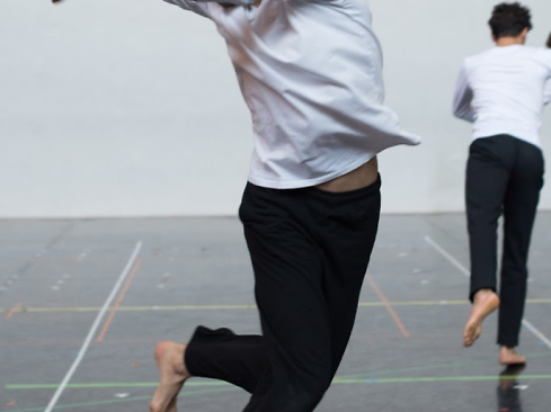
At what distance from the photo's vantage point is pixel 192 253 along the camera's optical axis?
27.1 ft

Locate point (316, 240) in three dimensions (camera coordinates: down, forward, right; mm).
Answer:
(86, 2695, 101)

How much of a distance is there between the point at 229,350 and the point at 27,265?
5.23m

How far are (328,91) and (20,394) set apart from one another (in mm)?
2381

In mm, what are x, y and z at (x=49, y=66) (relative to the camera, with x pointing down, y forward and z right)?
(-1374, 10737, -2231)

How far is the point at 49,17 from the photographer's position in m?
10.7

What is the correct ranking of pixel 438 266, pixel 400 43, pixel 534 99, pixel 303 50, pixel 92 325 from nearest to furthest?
pixel 303 50 < pixel 534 99 < pixel 92 325 < pixel 438 266 < pixel 400 43

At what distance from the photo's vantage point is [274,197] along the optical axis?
267 cm

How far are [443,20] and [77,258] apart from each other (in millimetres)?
4653

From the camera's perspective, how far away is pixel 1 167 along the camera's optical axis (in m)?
10.9

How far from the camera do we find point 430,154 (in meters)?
10.8

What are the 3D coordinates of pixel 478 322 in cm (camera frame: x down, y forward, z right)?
(46, 419, 79)

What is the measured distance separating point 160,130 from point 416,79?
8.59 ft

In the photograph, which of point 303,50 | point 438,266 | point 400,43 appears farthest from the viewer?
point 400,43

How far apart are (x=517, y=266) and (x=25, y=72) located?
7.20 meters

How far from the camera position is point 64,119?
10822mm

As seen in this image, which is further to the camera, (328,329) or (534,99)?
(534,99)

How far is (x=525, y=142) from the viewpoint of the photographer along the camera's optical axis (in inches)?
180

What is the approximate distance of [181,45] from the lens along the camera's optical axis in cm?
1075

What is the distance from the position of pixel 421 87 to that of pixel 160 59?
2629 mm

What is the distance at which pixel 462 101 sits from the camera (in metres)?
4.90

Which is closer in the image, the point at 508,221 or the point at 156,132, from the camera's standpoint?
the point at 508,221

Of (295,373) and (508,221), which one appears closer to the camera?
(295,373)
